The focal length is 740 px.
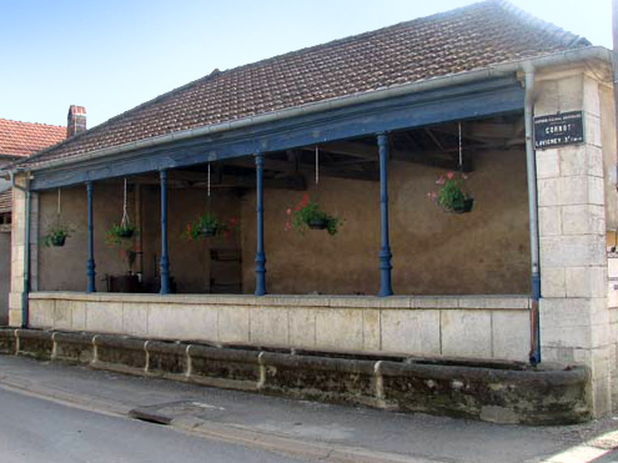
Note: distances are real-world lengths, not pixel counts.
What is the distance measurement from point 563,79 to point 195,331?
6.63m

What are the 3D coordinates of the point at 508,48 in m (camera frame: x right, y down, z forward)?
(2.41, -2.21, 8.83)

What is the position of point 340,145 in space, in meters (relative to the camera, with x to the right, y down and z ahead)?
(0.46, -1.28, 10.89)

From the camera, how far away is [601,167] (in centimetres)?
801

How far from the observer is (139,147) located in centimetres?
1250

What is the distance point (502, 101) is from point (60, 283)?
10762 millimetres

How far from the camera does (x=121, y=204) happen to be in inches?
640

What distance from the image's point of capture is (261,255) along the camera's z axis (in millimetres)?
10708

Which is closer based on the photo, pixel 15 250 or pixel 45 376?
pixel 45 376

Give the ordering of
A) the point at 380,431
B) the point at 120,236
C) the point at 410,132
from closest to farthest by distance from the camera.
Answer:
the point at 380,431
the point at 410,132
the point at 120,236

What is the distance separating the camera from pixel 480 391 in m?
7.79

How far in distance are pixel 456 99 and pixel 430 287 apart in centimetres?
543

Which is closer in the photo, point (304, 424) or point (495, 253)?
point (304, 424)

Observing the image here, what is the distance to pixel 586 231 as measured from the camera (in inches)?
303

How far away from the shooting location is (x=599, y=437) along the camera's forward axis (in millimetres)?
6999

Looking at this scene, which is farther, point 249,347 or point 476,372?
point 249,347

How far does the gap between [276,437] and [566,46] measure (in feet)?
17.0

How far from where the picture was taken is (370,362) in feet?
28.5

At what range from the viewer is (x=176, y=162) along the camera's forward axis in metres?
12.2

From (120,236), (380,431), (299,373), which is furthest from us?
(120,236)

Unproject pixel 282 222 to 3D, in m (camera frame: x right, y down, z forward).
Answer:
(-0.56, -0.19, 15.78)

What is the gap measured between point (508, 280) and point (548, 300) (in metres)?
4.56

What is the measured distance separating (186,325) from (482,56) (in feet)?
20.0
